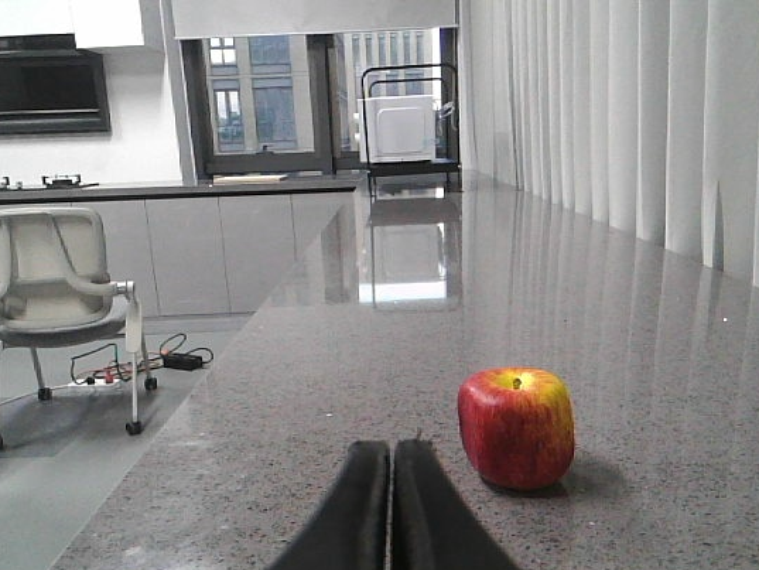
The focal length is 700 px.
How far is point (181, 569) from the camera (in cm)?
35.6
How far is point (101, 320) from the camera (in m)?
2.619
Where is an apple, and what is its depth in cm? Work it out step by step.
Pixel: (515, 410)
Edge pixels: (512, 366), (520, 489)
Apparent size = √((520 − 512)² + (489 − 366)²) = 123 px
Physical size ≈ 7.5 cm
Depth = focal length × physical size ÷ apparent size = 700 × 7.5 ÷ 123 = 42.7 cm
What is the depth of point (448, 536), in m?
0.090
